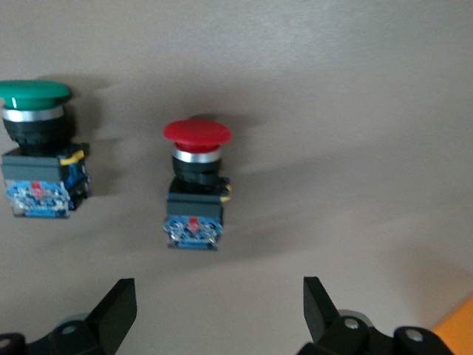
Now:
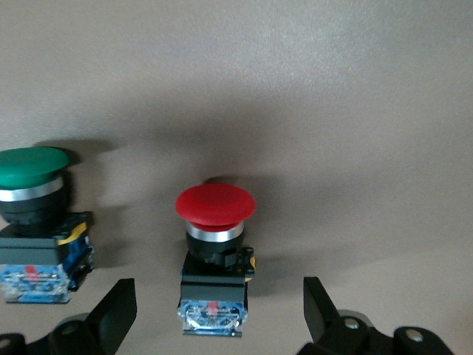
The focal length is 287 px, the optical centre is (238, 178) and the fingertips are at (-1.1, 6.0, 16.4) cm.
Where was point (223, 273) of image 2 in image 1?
[203, 192]
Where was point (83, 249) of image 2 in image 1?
[81, 176]
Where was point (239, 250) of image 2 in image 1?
[217, 178]
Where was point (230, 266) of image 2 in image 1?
[208, 185]
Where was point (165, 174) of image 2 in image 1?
[154, 111]
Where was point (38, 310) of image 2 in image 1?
[42, 224]
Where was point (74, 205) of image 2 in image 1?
[72, 136]
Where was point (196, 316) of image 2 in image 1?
[179, 231]
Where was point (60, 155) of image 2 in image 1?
[61, 87]
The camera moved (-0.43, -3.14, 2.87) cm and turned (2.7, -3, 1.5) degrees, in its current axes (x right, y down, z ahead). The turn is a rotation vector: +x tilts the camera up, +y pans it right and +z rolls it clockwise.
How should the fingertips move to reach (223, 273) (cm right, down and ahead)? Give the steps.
In image 1: (203, 192)
Lens distortion: small
With the camera's turn undone = (203, 192) rotated by (-2.7, 3, -1.5) degrees = (219, 206)
Disparity in y = 206 - 273 = -67 px
Pixels from centre = 206 - 178 = 28 px
Depth = (focal length × move down - pixels from centre × move ahead) / disparity = (287 × (-3.14) - 28 × 2.87) / (-67) = (-901.18 - 80.36) / (-67) = -981.54 / (-67) = 14.6 cm
Right of the camera = (x - centre x) × depth / focal length = (223 - 238) × 14.6 / 287 = -0.8 cm
Down from the camera = (y - centre y) × depth / focal length = (273 - 178) × 14.6 / 287 = 4.8 cm
From the fingertips = (right, down, depth) - fingertips = (-0.8, 4.8, 14.6) - (-1.1, 6.0, 16.4) = (0.3, -1.2, -1.8) cm
Between the fingers? maybe
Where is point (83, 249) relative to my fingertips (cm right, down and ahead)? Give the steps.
In image 1: (81, 176)
Lens distortion: small
With the camera's turn undone = (81, 176) rotated by (-2.7, 3, -1.5) degrees = (100, 193)
Disparity in y = 193 - 249 = -56 px
Pixels from centre = 193 - 178 = 15 px
Depth = (focal length × move down - pixels from centre × move ahead) / disparity = (287 × (-3.14) - 15 × 2.87) / (-56) = (-901.18 - 43.05) / (-56) = -944.23 / (-56) = 16.9 cm
Right of the camera = (x - centre x) × depth / focal length = (83 - 238) × 16.9 / 287 = -9.1 cm
Down from the camera = (y - centre y) × depth / focal length = (249 - 178) × 16.9 / 287 = 4.2 cm
From the fingertips = (right, down, depth) - fingertips = (-9.1, 4.2, 16.9) - (-1.1, 6.0, 16.4) = (-8.0, -1.8, 0.5) cm
Between the fingers? no
